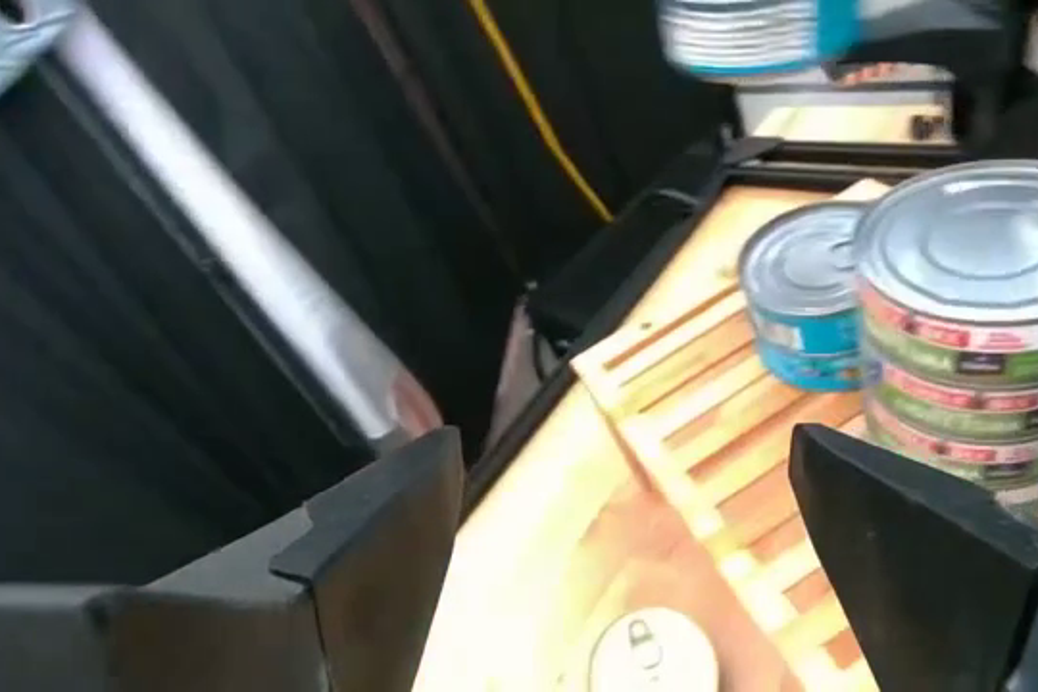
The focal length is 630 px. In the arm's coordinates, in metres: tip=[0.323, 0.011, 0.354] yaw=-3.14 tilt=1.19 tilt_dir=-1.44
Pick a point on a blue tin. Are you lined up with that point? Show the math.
Blue tin: pixel (804, 296)
Going straight down, the gripper lands: below the picture
Offset right in the picture ≈ 0.068 m
Offset up in the picture ≈ 0.166 m
Picture right, in the arm's axes = (cos(yaw), sin(yaw)) = (cos(-3.14), sin(-3.14)) = (-1.000, -0.002)
Picture up, in the arm's axes = (-sin(yaw), cos(yaw)) = (0.002, -1.000)
Move = offset right × picture right + offset up × picture up = 0.068 × (-1.000, -0.002) + 0.166 × (0.002, -1.000) = (-0.068, -0.166) m
Goal = tip + move = (0.323, 0.011) + (-0.068, -0.166) = (0.255, -0.155) m
Distance to move = √((-0.068)² + (-0.166)²) = 0.179 m
Lined up (within 0.02 m)? 0.179 ≥ 0.02, so no
